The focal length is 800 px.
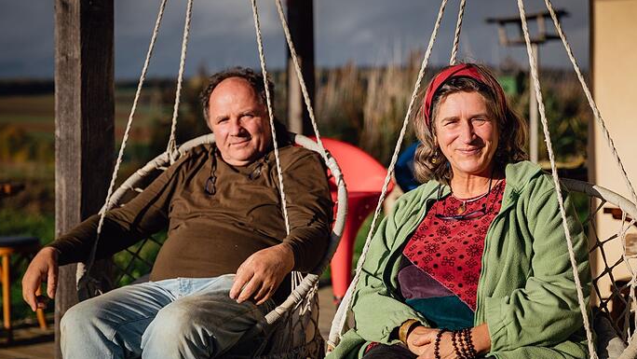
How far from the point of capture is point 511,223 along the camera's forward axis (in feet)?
6.68

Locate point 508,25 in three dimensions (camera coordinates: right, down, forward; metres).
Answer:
(1.93, -1.56, 8.13)

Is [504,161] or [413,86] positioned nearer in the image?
[504,161]

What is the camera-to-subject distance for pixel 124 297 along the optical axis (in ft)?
8.04

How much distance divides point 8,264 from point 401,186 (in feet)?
7.08

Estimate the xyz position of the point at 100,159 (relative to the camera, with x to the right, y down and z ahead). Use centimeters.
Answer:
(-80, -7, 295)

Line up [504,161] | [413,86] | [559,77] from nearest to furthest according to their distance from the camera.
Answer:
[504,161]
[413,86]
[559,77]

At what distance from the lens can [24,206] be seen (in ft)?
24.8

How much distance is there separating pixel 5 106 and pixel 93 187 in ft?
17.6

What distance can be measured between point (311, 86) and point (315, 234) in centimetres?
215

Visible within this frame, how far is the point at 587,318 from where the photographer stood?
1.81 meters

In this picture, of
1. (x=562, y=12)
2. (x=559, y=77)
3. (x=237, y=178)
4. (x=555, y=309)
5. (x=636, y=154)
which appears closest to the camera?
(x=555, y=309)

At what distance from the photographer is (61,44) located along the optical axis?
9.50 ft

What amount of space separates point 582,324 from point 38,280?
158 cm

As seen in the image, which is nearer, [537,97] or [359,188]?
[537,97]

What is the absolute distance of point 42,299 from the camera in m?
2.47

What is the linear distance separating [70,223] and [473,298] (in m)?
1.58

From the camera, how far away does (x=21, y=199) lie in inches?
296

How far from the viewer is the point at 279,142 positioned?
2.91m

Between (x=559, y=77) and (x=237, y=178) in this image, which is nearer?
(x=237, y=178)

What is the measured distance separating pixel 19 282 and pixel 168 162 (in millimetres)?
2980

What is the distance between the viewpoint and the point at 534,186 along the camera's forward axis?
207 centimetres

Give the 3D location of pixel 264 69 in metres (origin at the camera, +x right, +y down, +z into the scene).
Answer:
(-0.17, -0.35, 2.57)
